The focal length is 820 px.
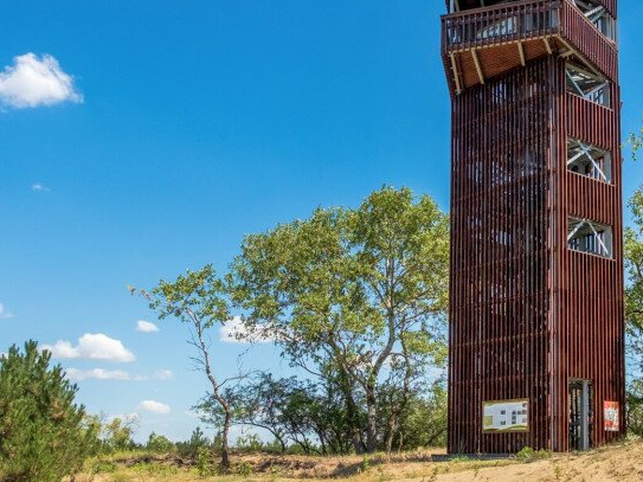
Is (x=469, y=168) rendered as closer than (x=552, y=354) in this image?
No

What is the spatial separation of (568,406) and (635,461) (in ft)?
28.0

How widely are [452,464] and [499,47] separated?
542 inches

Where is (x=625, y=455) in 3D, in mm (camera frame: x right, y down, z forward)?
(6065, 4273, 15773)

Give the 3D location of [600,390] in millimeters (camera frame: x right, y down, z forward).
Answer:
(8561, 4569, 24339)

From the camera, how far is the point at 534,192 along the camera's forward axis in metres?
25.5

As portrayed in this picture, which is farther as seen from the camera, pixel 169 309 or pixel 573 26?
pixel 169 309

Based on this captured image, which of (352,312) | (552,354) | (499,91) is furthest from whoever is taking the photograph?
(352,312)

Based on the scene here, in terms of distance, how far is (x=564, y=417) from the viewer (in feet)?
76.3

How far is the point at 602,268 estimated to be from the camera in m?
25.3

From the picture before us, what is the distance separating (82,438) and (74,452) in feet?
1.95

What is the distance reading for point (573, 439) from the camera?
23.7 metres

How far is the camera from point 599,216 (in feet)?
85.0

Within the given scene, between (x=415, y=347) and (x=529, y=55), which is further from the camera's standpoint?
(x=415, y=347)

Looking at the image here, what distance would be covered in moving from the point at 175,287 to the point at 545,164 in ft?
47.4

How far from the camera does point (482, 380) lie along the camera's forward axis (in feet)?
83.0

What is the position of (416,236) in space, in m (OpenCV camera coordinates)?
(3.99, -0.20, 34.05)

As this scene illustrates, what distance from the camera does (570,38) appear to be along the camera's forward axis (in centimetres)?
2575

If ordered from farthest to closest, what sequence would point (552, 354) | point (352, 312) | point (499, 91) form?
point (352, 312), point (499, 91), point (552, 354)

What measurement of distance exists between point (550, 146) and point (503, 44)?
3697 mm

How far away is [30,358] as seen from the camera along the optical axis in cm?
2148

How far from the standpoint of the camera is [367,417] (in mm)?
36979

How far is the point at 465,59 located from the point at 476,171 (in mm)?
3768
